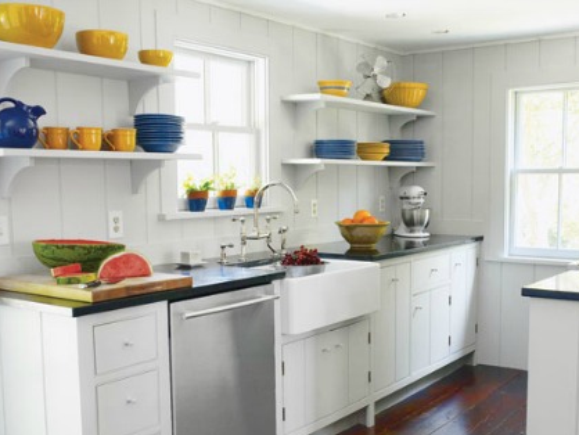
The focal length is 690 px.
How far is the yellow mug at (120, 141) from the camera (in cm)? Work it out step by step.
Edges: (104, 139), (136, 139)
Real span ≈ 13.5 cm
Span in pixels = 136 - 104 = 32 px
Depth = focal length * real span / span in pixels = 690 * 13.5 / 32 = 291.1 cm
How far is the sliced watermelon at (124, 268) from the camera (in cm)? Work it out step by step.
Edges: (96, 273), (151, 265)
Real span ≈ 20.4 cm
Span in pixels = sqrt((151 - 96)^2 + (273 - 265)^2) = 56 px
Depth = focal length * real span / span in pixels = 690 * 20.4 / 56 = 251.4 cm
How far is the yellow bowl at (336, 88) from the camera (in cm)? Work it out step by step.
Edges: (317, 84), (351, 85)
Real span ≈ 20.1 cm
Span in pixels = sqrt((351 - 317)^2 + (85 - 84)^2) = 34 px
Depth = focal length * real span / span in pixels = 690 * 20.1 / 34 = 407.9 cm
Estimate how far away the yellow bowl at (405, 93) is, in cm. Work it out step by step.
Edges: (382, 91), (426, 96)
Real span ≈ 30.8 cm
Span in pixels = sqrt((426 - 382)^2 + (96 - 91)^2) = 44 px
Depth = focal length * real span / span in pixels = 690 * 30.8 / 44 = 483.0 cm
